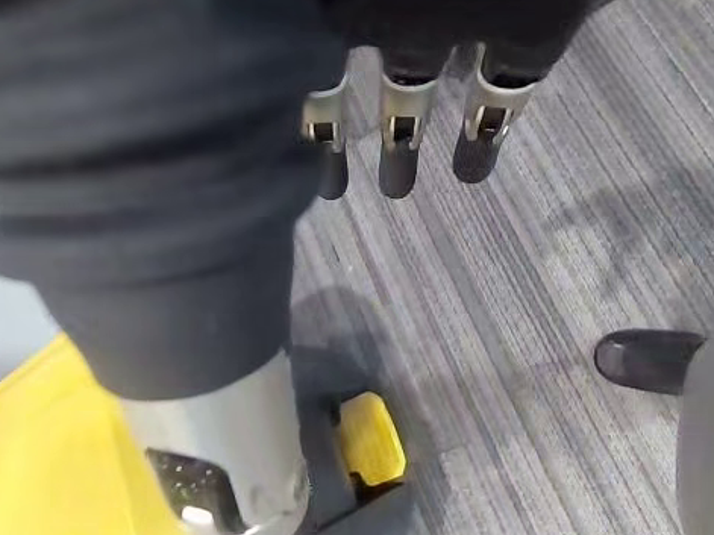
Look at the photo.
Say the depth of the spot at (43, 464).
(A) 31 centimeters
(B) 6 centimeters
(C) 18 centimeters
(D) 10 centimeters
(A) 31 centimeters
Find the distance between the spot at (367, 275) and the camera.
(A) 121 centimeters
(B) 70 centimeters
(B) 70 centimeters
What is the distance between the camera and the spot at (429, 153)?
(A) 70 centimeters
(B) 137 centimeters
(A) 70 centimeters
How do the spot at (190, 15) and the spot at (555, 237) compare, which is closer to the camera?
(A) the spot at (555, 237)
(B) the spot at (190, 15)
(B) the spot at (190, 15)
